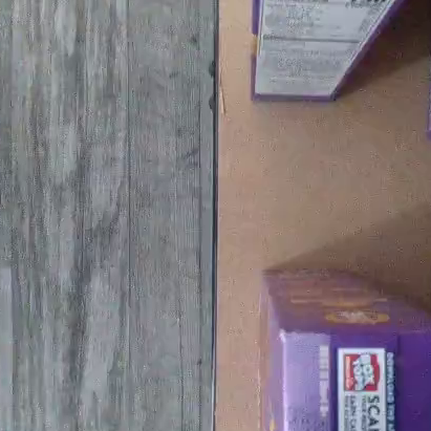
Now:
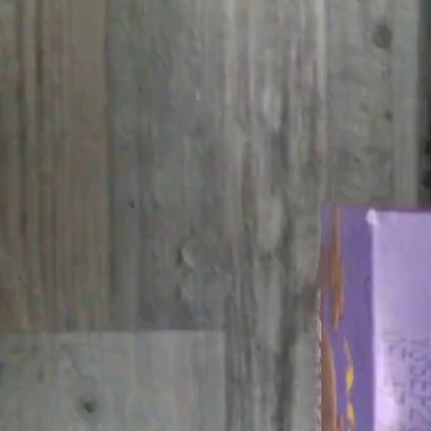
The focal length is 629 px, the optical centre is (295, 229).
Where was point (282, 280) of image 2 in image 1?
[76, 213]
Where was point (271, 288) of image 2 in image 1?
[63, 222]
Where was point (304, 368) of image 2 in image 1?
[99, 306]
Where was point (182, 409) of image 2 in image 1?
out of view
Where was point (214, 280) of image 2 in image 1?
[0, 212]
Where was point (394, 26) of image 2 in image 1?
out of view
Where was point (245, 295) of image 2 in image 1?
[35, 228]
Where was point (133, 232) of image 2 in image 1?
out of view
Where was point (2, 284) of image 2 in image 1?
out of view
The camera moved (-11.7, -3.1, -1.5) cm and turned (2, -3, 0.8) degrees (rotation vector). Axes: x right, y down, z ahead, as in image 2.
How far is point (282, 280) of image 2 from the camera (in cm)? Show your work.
Match in image 1: (76, 213)
Lens distortion: small
Corrected for the turn = (76, 213) rotated by (-2, 3, -0.8) degrees = (112, 238)
Shift in x = 112 - 282 = -170 px
Pixels from centre = 112 - 295 = -183 px
Depth = (focal length * move right - pixels from centre * move ahead) / shift = (629 * (-11.7) - (-183) * (-1.5)) / (-170) = (-7359.3 - 274.5) / (-170) = -7633.8 / (-170) = 44.9 cm
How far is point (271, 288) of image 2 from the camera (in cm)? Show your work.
Match in image 1: (63, 222)
Lens distortion: small
Corrected for the turn = (63, 222) rotated by (-2, 3, -0.8) degrees = (100, 247)
Shift in x = 100 - 271 = -171 px
Pixels from centre = 100 - 295 = -195 px
Depth = (focal length * move right - pixels from centre * move ahead) / shift = (629 * (-11.7) - (-195) * (-1.5)) / (-171) = (-7359.3 - 292.5) / (-171) = -7651.8 / (-171) = 44.7 cm
